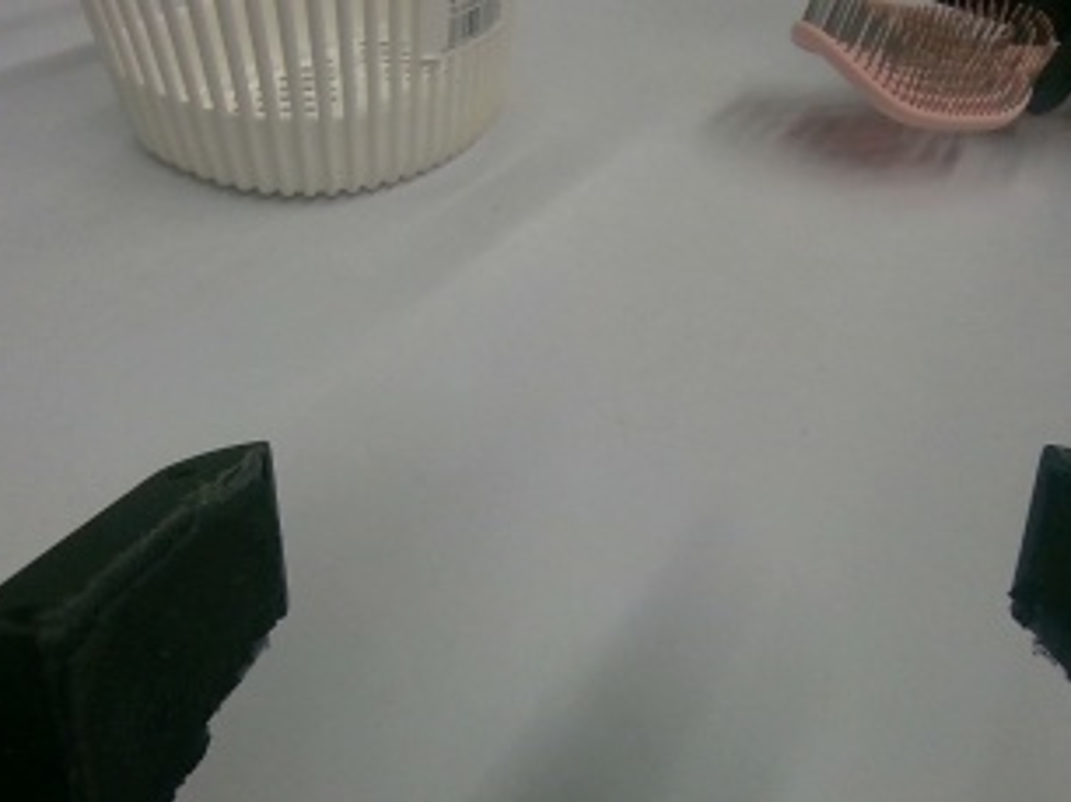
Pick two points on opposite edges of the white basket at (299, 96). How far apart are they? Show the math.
Physical size ≈ 12.9 cm
Opposite edges: (120, 98), (502, 98)
Size in pixels = 502 - 120 = 382 px
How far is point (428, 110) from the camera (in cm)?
25.8
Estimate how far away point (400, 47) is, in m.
0.232
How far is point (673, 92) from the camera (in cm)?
35.4
